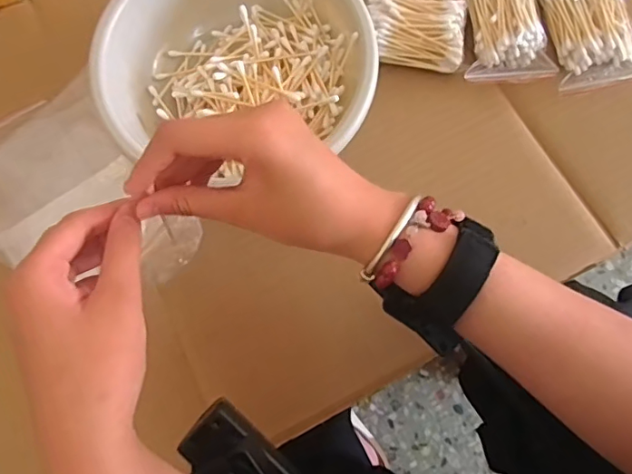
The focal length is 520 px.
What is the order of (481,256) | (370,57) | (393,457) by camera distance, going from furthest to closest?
(393,457)
(370,57)
(481,256)

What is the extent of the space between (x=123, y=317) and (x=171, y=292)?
0.148m

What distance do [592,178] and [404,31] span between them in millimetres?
183

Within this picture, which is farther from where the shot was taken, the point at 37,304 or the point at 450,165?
the point at 450,165

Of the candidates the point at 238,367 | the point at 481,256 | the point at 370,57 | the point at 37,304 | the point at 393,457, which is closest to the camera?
the point at 37,304

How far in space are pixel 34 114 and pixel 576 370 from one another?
42.2 centimetres

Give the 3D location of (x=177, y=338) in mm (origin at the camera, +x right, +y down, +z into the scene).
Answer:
(-98, 71, 382)

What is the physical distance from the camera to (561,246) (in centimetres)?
36.9

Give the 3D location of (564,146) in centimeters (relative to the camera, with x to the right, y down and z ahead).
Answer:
(19.3, -7.1, 38.9)

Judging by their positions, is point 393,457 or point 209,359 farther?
point 393,457

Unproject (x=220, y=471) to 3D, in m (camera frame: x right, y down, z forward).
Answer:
(-0.045, 0.112, 0.262)

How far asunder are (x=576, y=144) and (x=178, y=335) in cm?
33.2

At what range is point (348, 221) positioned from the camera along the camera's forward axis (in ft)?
0.841

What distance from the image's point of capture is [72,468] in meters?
0.212

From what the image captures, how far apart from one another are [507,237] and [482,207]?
0.092 feet

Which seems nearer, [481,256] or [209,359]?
[481,256]

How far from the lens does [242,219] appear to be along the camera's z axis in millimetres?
261

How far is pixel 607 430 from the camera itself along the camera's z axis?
0.265 m

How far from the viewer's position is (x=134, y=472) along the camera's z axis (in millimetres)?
221

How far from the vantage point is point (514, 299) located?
259 millimetres

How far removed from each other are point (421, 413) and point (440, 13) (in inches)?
23.02

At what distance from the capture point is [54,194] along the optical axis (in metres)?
0.411

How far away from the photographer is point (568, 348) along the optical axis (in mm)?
253
